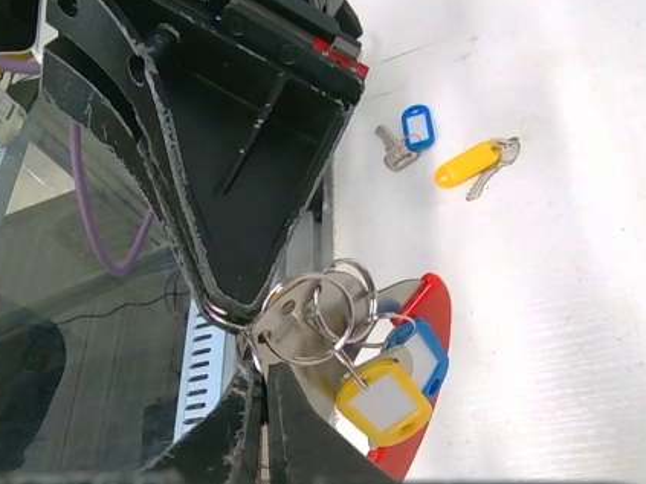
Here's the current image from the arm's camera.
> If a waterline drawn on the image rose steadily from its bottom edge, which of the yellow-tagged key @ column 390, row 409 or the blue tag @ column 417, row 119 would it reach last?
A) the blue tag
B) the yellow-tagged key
A
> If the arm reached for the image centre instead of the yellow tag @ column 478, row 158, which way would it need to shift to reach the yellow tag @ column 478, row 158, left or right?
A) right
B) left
A
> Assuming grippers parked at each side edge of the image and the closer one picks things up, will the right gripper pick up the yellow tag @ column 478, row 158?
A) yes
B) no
A
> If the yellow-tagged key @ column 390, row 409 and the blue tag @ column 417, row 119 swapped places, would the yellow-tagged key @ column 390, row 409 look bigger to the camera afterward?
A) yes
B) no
B
